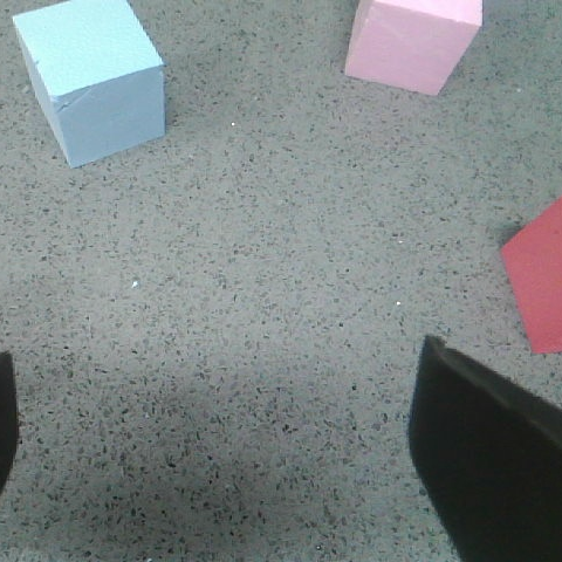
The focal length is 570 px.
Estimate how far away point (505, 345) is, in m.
0.304
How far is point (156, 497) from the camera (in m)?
0.259
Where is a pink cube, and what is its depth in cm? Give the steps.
Location: (409, 43)
Edges: (349, 47), (466, 47)
Span in the image = 466 − 349 = 117 px
Actual span ≈ 6.8 cm
Distance from the camera = focal length × actual span / span in the image = 570 × 6.8 / 117 = 33.1 cm
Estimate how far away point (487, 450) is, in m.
0.079
